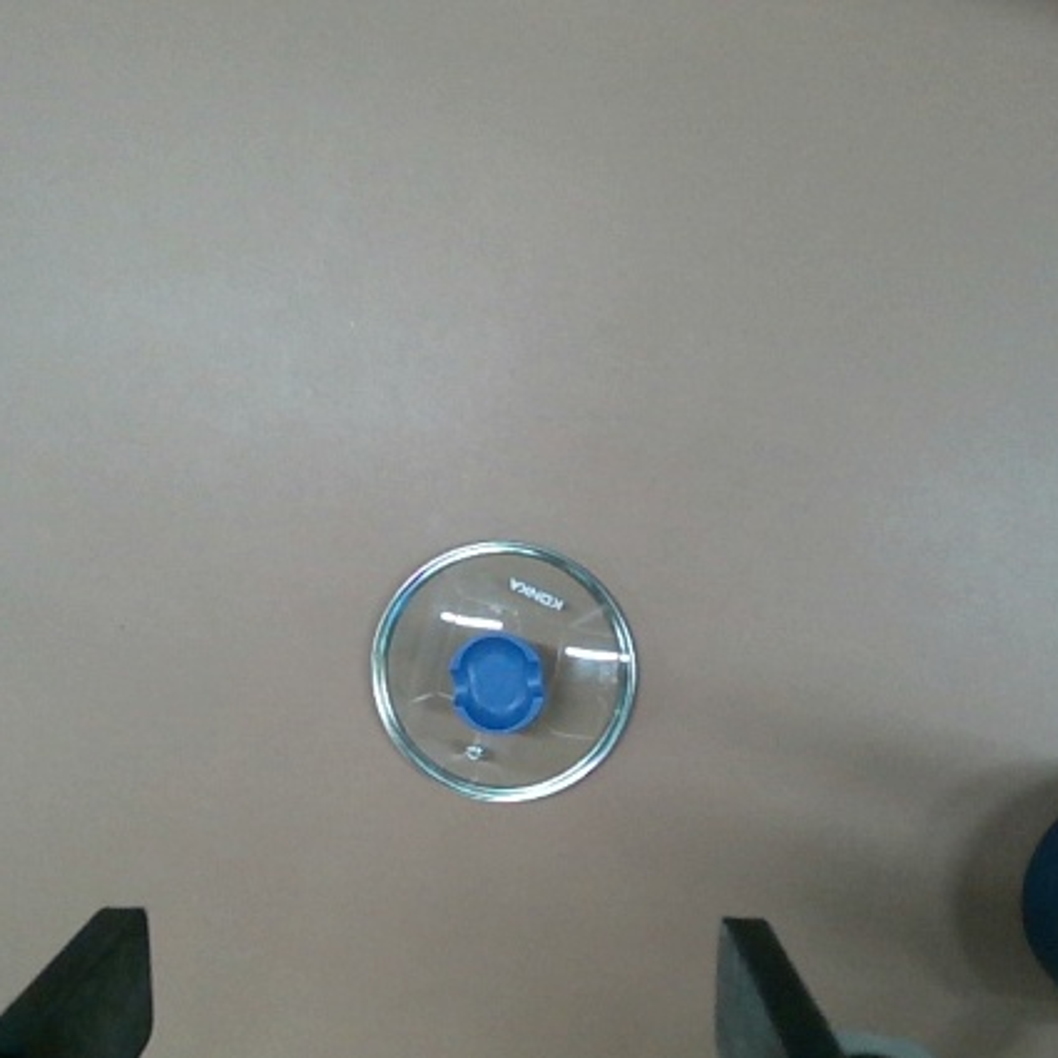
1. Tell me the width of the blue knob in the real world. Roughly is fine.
roughly 2 inches
